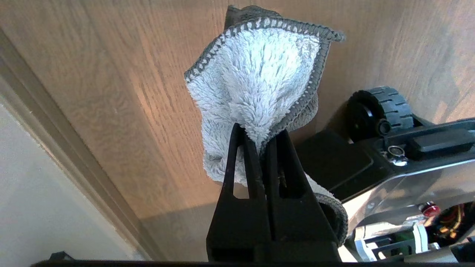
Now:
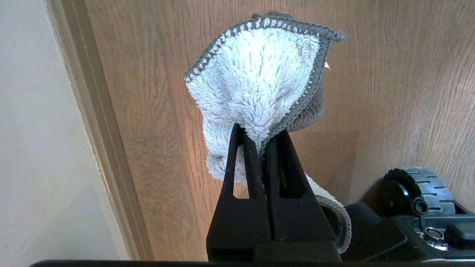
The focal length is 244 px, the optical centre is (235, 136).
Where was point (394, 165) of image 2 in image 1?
[358, 87]
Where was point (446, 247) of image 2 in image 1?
[405, 162]
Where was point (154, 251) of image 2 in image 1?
[134, 209]
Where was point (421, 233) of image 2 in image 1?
[385, 152]
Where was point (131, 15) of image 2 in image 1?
out of view
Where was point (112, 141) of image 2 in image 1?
[46, 110]
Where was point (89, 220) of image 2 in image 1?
[47, 202]
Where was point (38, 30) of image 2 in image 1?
out of view
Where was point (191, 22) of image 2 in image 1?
out of view
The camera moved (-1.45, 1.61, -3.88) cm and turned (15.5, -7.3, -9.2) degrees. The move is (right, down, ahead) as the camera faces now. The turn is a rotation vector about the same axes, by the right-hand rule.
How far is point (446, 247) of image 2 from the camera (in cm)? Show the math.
In image 1: (405, 162)
Lens distortion: small
Without the rotation = (405, 162) rotated by (-15.5, 7.3, 9.2) degrees = (461, 276)
Disparity in y = 276 - 247 = 29 px
Pixels from centre = 276 - 136 = 140 px
Depth = (focal length * move down - pixels from centre * move ahead) / disparity = (244 * 1.61 - 140 * (-3.88)) / 29 = (392.84 - (-543.2)) / 29 = 936.04 / 29 = 32.3 cm
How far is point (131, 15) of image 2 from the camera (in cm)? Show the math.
In image 1: out of view, so can't triangulate
Estimated depth: about 40.9 cm
